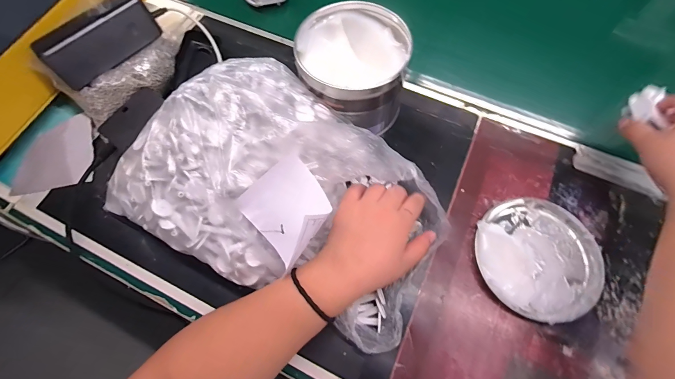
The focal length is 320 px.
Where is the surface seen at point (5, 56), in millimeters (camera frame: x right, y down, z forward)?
(-377, -151, 368)

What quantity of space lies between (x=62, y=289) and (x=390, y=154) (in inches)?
58.41

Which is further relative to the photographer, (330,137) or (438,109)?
(438,109)

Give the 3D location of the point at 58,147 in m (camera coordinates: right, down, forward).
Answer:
(-0.358, -0.054, 0.417)

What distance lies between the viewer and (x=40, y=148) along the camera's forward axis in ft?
1.380

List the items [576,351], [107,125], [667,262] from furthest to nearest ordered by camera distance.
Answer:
1. [107,125]
2. [576,351]
3. [667,262]

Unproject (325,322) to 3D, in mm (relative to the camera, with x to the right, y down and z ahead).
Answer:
(-11, 122, 297)

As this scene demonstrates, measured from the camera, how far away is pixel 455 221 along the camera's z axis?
37.4 centimetres

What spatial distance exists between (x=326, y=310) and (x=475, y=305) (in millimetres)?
166

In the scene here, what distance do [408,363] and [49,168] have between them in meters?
0.486

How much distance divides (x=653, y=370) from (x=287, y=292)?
27.5cm

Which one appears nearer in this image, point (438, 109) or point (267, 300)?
point (267, 300)

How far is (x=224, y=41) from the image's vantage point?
466 millimetres

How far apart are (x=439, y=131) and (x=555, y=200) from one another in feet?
0.519

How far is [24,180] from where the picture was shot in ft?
1.344

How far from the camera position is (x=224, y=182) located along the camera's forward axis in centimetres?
28.9

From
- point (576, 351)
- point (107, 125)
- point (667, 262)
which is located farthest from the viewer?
point (107, 125)

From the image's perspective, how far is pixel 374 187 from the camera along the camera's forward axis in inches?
13.04

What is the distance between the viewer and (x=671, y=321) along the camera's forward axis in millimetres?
230

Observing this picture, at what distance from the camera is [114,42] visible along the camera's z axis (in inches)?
15.14

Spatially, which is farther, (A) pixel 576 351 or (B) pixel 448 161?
(B) pixel 448 161

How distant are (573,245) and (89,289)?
1602 millimetres

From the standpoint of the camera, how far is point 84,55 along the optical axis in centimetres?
37.2
